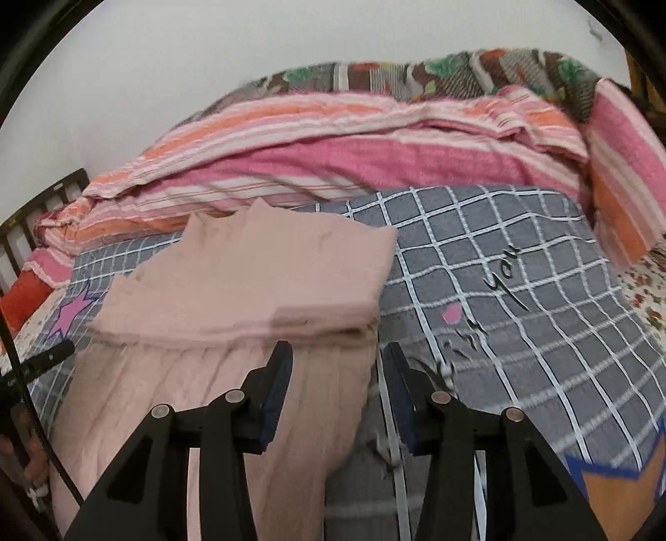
In this photo, does the garment at (x=249, y=275) lie less than 20 centimeters from the point the shot was taken from? True or false? false
depth from camera for the blanket at (x=520, y=291) 20.8 centimeters from the camera.
Tell me the distance from the viewpoint to the surface at (x=479, y=294). Somewhere near 21.4 centimeters.
